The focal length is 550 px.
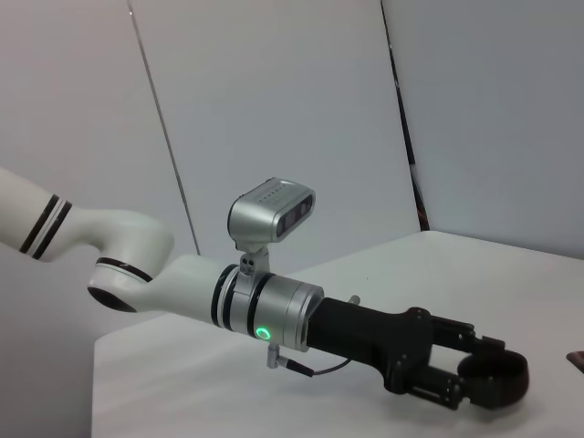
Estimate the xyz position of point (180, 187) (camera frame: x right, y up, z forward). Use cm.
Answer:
(-17.9, 5.0, 84.0)

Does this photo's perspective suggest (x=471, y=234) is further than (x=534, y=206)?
Yes

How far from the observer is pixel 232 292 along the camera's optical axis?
1.532 feet

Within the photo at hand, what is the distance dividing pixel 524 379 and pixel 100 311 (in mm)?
612

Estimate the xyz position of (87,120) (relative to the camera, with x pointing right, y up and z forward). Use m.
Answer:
(-0.295, 0.139, 0.779)

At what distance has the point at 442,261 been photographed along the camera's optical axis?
2.680ft

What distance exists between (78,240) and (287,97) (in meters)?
0.463

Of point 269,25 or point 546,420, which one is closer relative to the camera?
point 546,420

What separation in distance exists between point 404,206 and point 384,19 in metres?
0.320

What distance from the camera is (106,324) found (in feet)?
2.701

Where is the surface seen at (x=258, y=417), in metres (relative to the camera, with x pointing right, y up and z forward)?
(-0.035, -0.176, 0.495)

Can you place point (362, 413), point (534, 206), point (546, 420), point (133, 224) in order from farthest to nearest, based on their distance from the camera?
point (534, 206), point (133, 224), point (362, 413), point (546, 420)

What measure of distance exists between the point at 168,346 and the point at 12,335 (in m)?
0.238

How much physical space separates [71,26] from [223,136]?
0.826ft

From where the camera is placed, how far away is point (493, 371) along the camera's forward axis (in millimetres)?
429

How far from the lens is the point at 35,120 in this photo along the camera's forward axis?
756 mm

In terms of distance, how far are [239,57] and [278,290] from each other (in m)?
0.493

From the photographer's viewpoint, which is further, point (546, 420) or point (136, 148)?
point (136, 148)

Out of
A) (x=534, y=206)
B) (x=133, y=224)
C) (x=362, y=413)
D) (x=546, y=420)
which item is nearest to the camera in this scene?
(x=546, y=420)

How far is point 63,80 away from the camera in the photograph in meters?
0.760

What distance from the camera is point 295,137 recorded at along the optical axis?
894 mm

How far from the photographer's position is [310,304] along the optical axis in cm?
45.2

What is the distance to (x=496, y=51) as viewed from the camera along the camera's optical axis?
2.386 ft
